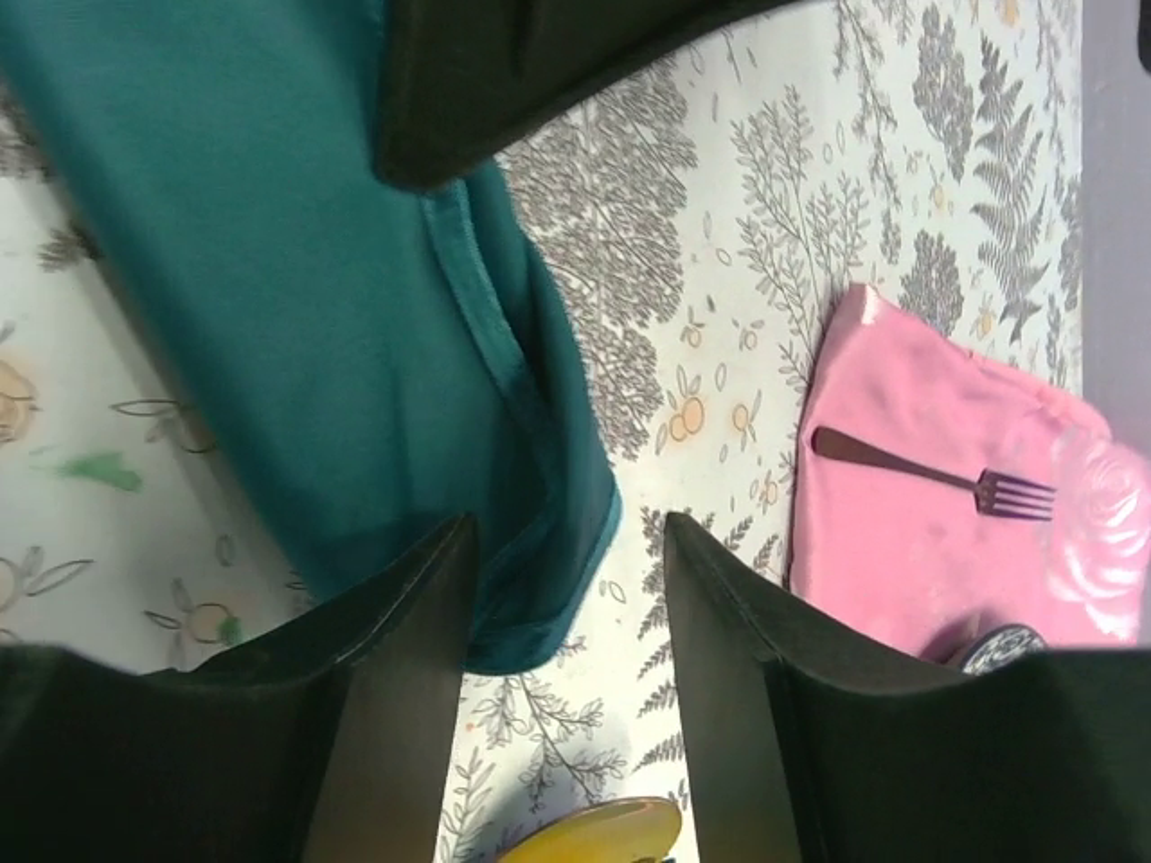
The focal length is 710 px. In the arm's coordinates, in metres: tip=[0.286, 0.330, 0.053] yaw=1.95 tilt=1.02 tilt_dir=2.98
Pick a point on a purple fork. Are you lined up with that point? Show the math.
Purple fork: pixel (1004, 495)
Spot straight below the gripper: (504, 515)
Error right in the image ≈ 0.326 m
Error up in the image ≈ -0.023 m (measured in the arm's xy plane; from this camera angle, the point appears above the landing spot)
Image right, in the arm's axes = (cos(yaw), sin(yaw)) = (cos(1.95), sin(1.95)) = (-0.370, 0.929)
Image up, in the arm's axes = (-sin(yaw), cos(yaw)) = (-0.929, -0.370)
Move = error right × image right + error up × image up = 0.326 × (-0.370, 0.929) + (-0.023) × (-0.929, -0.370) = (-0.099, 0.311) m
New position = tip + move = (0.286, 0.330) + (-0.099, 0.311) = (0.187, 0.641) m
Length of the move = √((-0.099)² + 0.311²) = 0.326 m
Lined up (within 0.02 m)? 0.326 ≥ 0.02, so no
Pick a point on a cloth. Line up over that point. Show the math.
Cloth: pixel (365, 337)
Spot straight below the gripper: (504, 515)
Error right in the image ≈ -0.033 m
Error up in the image ≈ 0.040 m
Image right, in the arm's axes = (cos(yaw), sin(yaw)) = (cos(1.95), sin(1.95)) = (-0.370, 0.929)
Image up, in the arm's axes = (-sin(yaw), cos(yaw)) = (-0.929, -0.370)
Move = error right × image right + error up × image up = -0.033 × (-0.370, 0.929) + 0.040 × (-0.929, -0.370) = (-0.025, -0.045) m
New position = tip + move = (0.286, 0.330) + (-0.025, -0.045) = (0.261, 0.285) m
Length of the move = √((-0.025)² + (-0.045)²) = 0.051 m
Lined up before moving (within 0.02 m)? 0.051 ≥ 0.02, so no
